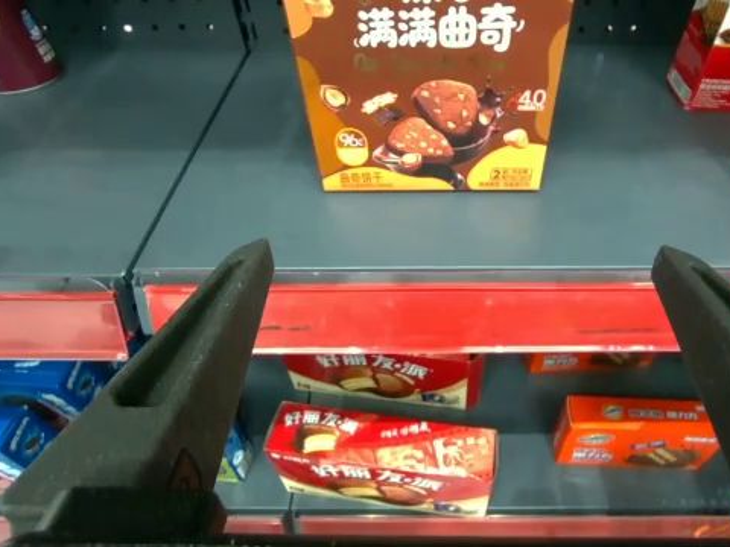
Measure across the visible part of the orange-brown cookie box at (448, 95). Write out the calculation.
True span ~ 13.5 cm
Edge pixels: (303, 95), (555, 95)
Span in the image = 555 - 303 = 252 px
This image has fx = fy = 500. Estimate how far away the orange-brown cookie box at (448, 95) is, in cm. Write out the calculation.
Depth = focal length * true span / span in the image = 500 * 13.5 / 252 = 26.8 cm
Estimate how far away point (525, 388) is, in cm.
68.5
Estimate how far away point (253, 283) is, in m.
0.108
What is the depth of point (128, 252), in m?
0.287
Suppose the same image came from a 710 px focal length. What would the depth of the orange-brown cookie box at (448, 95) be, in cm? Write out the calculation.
Depth = focal length * true span / span in the image = 710 * 13.5 / 252 = 38.0 cm
